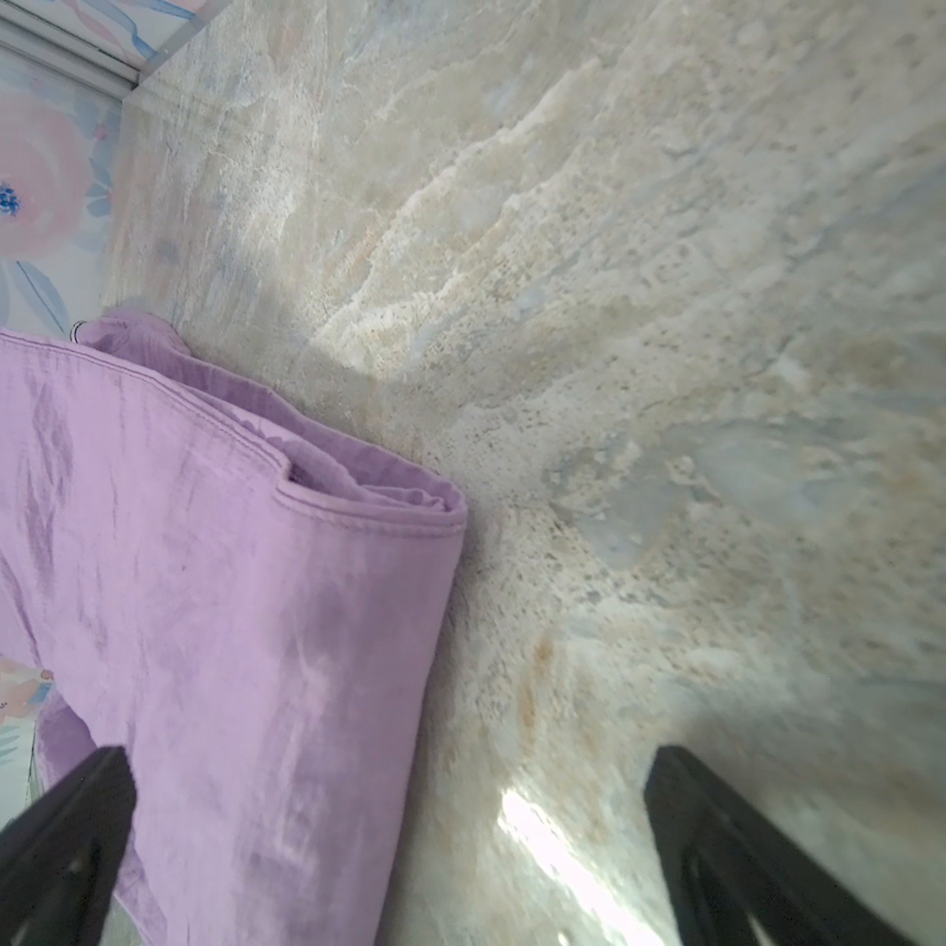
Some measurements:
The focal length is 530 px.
How far ahead of the fingertips is the pants at pixel x=83, y=491, measured along the gripper's pointing direction? 161 mm
Tell me the sideways offset of the pants at pixel x=83, y=491 relative to the end effector. Left by 156 mm
